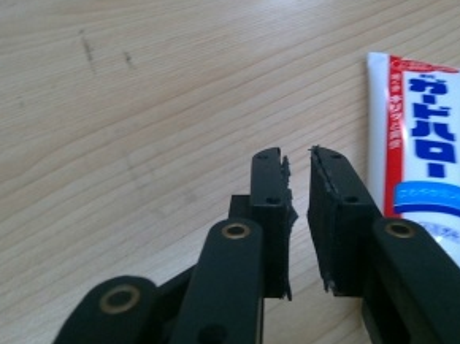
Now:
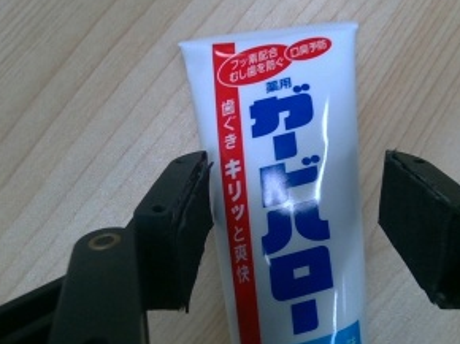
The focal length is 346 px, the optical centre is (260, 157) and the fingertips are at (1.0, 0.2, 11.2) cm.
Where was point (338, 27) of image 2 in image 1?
out of view
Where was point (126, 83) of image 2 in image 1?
[323, 66]
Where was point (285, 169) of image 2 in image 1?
[427, 107]
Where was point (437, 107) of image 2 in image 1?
out of view
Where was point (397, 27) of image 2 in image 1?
out of view
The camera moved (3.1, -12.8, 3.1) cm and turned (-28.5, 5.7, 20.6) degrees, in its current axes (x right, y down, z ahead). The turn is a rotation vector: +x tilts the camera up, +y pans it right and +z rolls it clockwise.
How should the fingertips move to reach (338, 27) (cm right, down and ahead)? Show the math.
Same point in image 1: out of view, so can't triangulate
Depth by eye ≈ 11.8 cm
Right of the camera = (x − centre x) × depth ÷ focal length = (338 − 260) × 11.8 ÷ 346 = 2.7 cm
Down from the camera = (y − centre y) × depth ÷ focal length = (27 − 157) × 11.8 ÷ 346 = -4.4 cm
From the fingertips = (right, down, depth) − fingertips = (2.7, -4.4, 11.8) − (1.0, 0.2, 11.2) = (1.7, -4.6, 0.6) cm
If I closed now, would that point be between the fingertips? no
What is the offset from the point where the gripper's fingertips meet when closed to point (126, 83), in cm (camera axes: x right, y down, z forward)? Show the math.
Same point in image 1: (323, 66)
Lens distortion: small
Corrected for the turn = (323, 66) rotated by (28.5, -5.7, -20.6) degrees = (217, -180)
Parallax in y = -180 − 83 = -263 px
Pixels from centre = -180 − 157 = -337 px
Depth = (focal length × move down − pixels from centre × move ahead) ÷ parallax = (346 × (-12.8) − (-337) × 3.1) ÷ (-263) = (-4428.8 − (-1044.7)) ÷ (-263) = -3384.1 ÷ (-263) = 12.9 cm
Right of the camera = (x − centre x) × depth ÷ focal length = (126 − 260) × 12.9 ÷ 346 = -5.0 cm
Down from the camera = (y − centre y) × depth ÷ focal length = (83 − 157) × 12.9 ÷ 346 = -2.8 cm
From the fingertips = (right, down, depth) − fingertips = (-5.0, -2.8, 12.9) − (1.0, 0.2, 11.2) = (-6.0, -3.0, 1.7) cm
If I closed now, would that point be between the fingertips? no
